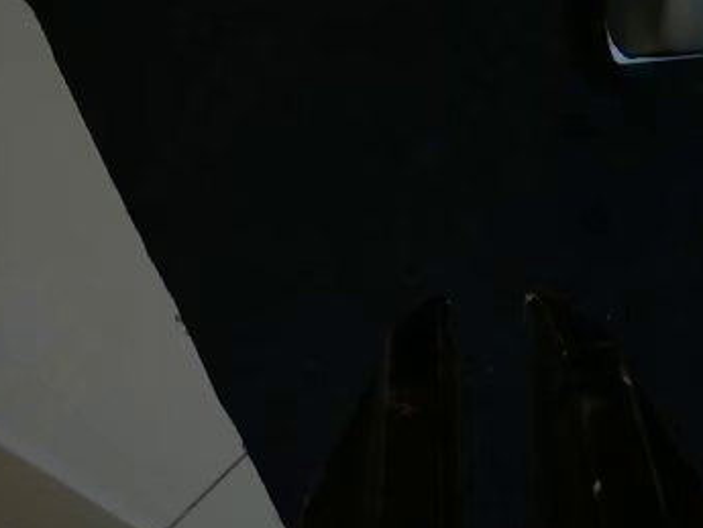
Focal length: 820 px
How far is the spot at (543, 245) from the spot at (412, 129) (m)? ~0.10 m
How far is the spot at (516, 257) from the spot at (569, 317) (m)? ~0.37 m
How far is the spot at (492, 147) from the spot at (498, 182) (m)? ~0.02 m
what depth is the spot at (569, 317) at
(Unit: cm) ~9 cm
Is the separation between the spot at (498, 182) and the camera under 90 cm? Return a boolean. true
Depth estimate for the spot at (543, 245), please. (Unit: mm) ~451 mm
